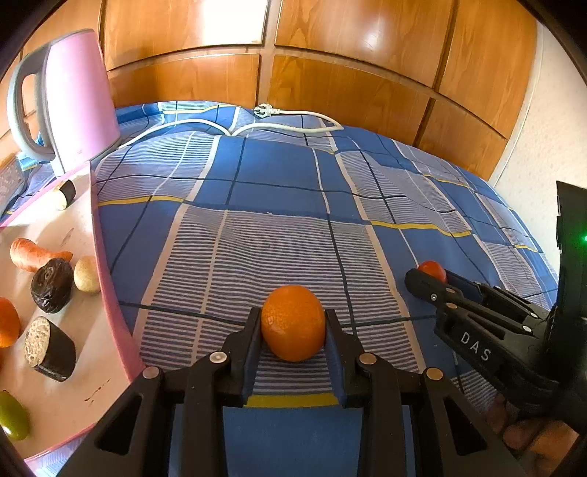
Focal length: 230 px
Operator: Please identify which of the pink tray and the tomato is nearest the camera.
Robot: pink tray
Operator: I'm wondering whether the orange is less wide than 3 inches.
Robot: Yes
